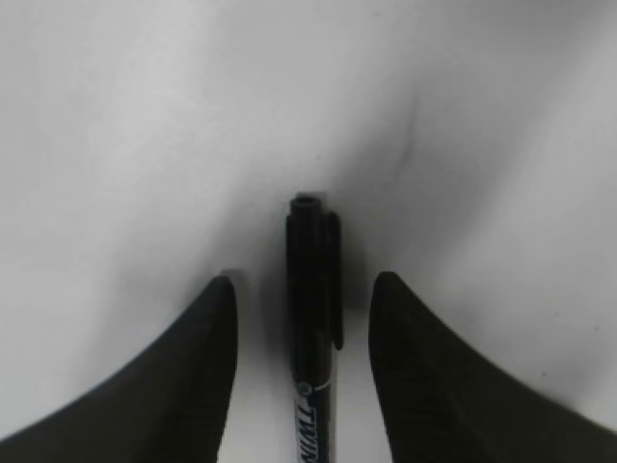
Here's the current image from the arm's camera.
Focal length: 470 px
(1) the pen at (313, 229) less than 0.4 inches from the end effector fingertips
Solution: No.
